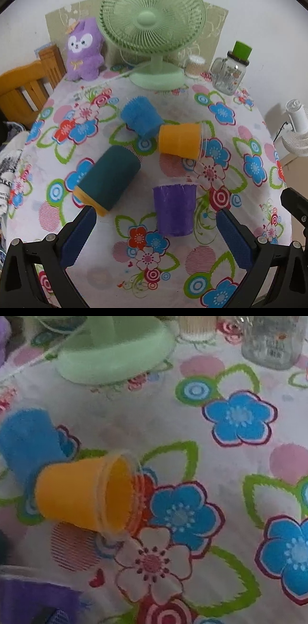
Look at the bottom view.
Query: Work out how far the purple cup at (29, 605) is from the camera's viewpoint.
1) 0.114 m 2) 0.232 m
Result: 2
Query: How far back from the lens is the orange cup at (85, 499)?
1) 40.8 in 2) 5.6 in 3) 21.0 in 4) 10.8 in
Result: 4
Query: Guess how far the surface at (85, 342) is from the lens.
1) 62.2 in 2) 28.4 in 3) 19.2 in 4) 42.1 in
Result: 3
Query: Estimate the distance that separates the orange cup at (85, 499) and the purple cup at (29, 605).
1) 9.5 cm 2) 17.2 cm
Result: 1
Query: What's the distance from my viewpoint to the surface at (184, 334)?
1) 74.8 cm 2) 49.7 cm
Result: 2
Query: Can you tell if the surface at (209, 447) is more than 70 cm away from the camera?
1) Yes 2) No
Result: 2
